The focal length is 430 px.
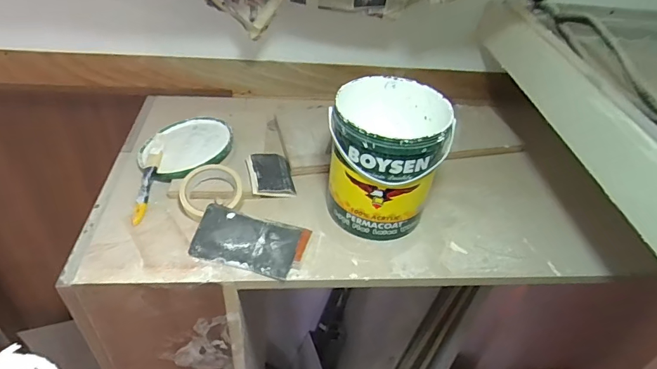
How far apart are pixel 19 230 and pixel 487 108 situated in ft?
4.411

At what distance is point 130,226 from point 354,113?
0.403 metres

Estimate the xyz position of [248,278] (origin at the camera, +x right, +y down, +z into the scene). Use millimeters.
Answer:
(-114, 134, 613)

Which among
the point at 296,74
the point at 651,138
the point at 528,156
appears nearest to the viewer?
the point at 651,138

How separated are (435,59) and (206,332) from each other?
692 millimetres

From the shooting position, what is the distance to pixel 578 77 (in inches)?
23.23

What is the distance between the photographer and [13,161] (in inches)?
45.17

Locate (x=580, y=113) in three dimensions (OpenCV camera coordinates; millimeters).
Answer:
(339, -96, 577)

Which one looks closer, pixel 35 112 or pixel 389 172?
pixel 389 172

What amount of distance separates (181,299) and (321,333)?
3.866ft

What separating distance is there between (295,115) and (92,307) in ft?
1.665

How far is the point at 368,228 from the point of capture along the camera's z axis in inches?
26.19

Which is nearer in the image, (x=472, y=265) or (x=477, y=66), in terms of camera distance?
(x=472, y=265)

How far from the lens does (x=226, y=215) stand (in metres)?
0.650

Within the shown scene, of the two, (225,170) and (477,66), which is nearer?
(225,170)

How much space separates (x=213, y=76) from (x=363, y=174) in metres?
0.477

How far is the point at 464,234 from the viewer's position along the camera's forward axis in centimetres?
70.0

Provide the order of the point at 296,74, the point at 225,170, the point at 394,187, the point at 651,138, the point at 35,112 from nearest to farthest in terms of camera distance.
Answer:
the point at 651,138 < the point at 394,187 < the point at 225,170 < the point at 296,74 < the point at 35,112

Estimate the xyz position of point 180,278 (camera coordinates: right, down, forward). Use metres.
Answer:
(-0.207, 0.130, 0.598)

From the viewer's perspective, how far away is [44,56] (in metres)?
0.872

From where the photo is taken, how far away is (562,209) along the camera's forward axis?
2.542ft

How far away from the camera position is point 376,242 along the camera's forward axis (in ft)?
2.227

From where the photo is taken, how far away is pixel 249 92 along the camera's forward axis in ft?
3.112
